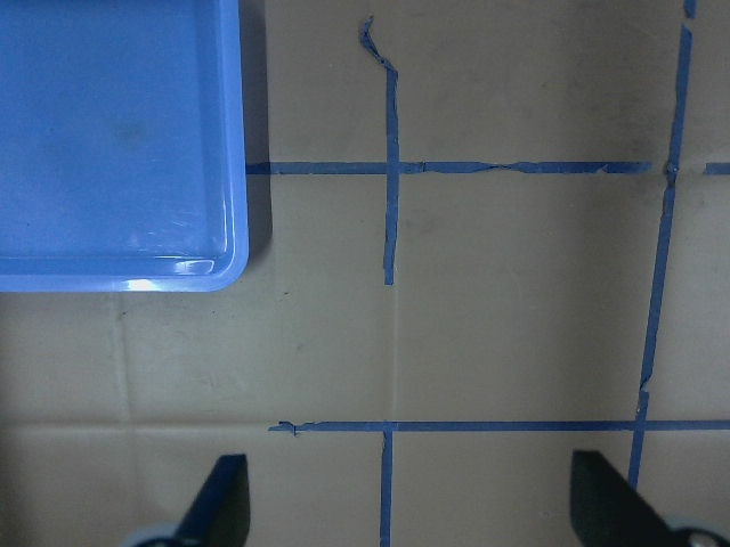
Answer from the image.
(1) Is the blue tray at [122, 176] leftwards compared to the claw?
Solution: Yes
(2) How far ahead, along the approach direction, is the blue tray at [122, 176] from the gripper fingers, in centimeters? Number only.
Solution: 30.4
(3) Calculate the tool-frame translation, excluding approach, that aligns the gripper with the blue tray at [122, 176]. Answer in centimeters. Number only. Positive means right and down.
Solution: (-22.1, -10.8)
